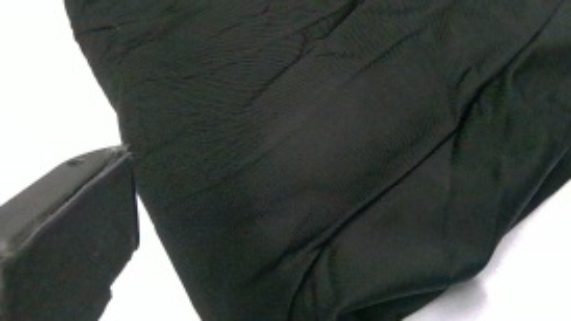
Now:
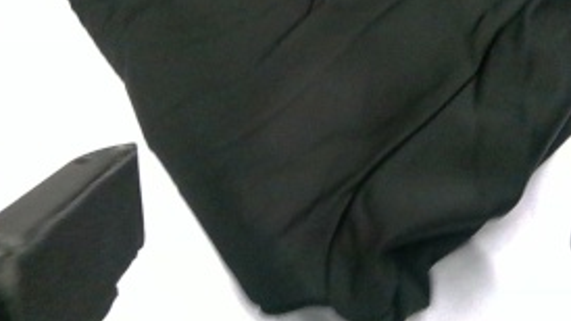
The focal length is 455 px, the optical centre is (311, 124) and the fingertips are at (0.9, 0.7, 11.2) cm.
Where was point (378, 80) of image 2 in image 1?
[358, 132]
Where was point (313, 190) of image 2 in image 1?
[282, 243]
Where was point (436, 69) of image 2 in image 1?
[416, 124]
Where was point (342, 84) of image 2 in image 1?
[323, 134]
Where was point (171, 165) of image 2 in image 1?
[152, 203]
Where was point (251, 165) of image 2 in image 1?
[225, 212]
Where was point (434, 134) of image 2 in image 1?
[408, 191]
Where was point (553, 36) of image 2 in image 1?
[534, 97]
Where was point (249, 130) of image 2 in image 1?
[228, 174]
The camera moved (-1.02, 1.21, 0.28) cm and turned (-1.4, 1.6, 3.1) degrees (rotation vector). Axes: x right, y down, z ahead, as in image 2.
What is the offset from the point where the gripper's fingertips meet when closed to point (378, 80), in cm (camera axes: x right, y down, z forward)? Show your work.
Match in image 1: (358, 132)
Lens distortion: small
Corrected for the turn = (358, 132) rotated by (1.4, -1.6, -3.1) degrees = (345, 119)
Disparity in y = 119 - 80 = 39 px
Pixels from centre = 119 - 124 = -5 px
Depth = (focal length * move down - pixels from centre * move ahead) / disparity = (455 * 1.21 - (-5) * 0.28) / 39 = (550.55 - (-1.4)) / 39 = 551.95 / 39 = 14.2 cm
Right of the camera = (x - centre x) * depth / focal length = (378 - 311) * 14.2 / 455 = 2.1 cm
Down from the camera = (y - centre y) * depth / focal length = (80 - 124) * 14.2 / 455 = -1.4 cm
Offset = (right, down, depth) - fingertips = (2.1, -1.4, 14.2) - (0.9, 0.7, 11.2) = (1.2, -2.1, 3.0) cm
Would closing now pinch that exact spot? no
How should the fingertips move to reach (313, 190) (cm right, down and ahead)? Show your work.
Match in image 1: (282, 243)
Lens distortion: small
Corrected for the turn = (282, 243) rotated by (1.4, -1.6, -3.1) degrees = (276, 233)
Disparity in y = 233 - 190 = 43 px
Pixels from centre = 233 - 124 = 109 px
Depth = (focal length * move down - pixels from centre * move ahead) / disparity = (455 * 1.21 - 109 * 0.28) / 43 = (550.55 - 30.52) / 43 = 520.03 / 43 = 12.1 cm
Right of the camera = (x - centre x) * depth / focal length = (313 - 311) * 12.1 / 455 = 0.1 cm
Down from the camera = (y - centre y) * depth / focal length = (190 - 124) * 12.1 / 455 = 1.8 cm
Offset = (right, down, depth) - fingertips = (0.1, 1.8, 12.1) - (0.9, 0.7, 11.2) = (-0.8, 1.1, 0.9) cm
Would closing now pinch that exact spot? maybe
